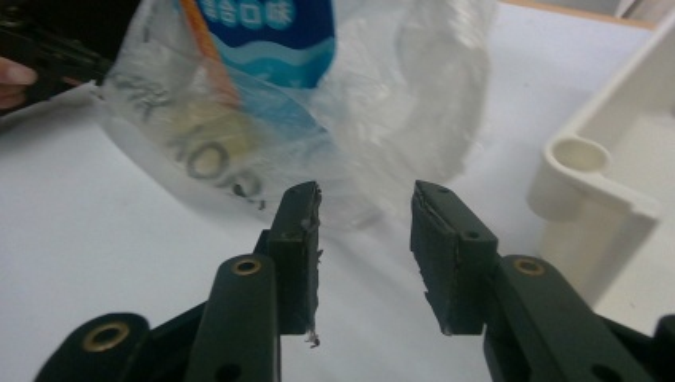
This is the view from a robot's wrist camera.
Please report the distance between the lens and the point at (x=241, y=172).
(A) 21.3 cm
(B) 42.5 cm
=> A
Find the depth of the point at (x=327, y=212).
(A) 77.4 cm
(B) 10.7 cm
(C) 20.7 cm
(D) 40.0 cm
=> C
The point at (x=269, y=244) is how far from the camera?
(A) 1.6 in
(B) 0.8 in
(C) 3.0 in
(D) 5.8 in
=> C
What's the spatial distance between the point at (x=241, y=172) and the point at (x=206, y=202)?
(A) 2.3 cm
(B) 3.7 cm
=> B
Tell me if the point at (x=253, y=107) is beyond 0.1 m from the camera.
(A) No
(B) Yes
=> B
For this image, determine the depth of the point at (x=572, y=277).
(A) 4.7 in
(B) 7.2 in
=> A
